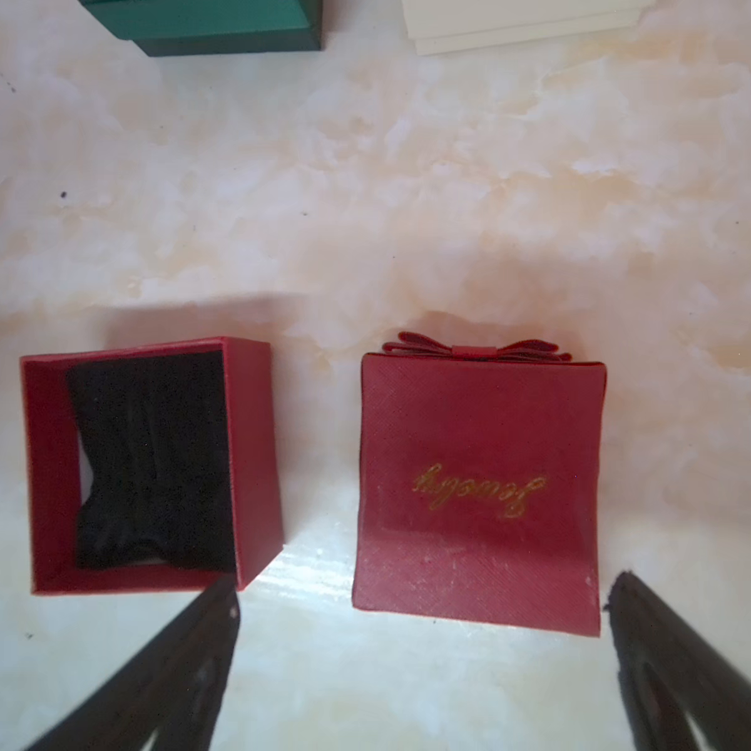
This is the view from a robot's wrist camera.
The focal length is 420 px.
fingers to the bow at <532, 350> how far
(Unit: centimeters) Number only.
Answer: 9.6
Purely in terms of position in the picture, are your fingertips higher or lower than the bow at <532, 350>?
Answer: lower
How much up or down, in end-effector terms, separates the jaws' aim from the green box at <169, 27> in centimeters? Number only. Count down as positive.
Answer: -12.4
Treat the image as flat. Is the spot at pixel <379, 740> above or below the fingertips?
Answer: below
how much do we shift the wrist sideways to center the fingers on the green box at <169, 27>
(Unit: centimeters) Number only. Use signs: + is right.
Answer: -9.9
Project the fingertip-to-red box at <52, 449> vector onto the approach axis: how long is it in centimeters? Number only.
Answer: 7.0
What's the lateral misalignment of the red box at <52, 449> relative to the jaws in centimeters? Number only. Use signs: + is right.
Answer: -14.6
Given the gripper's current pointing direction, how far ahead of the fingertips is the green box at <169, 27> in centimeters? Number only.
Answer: 13.7
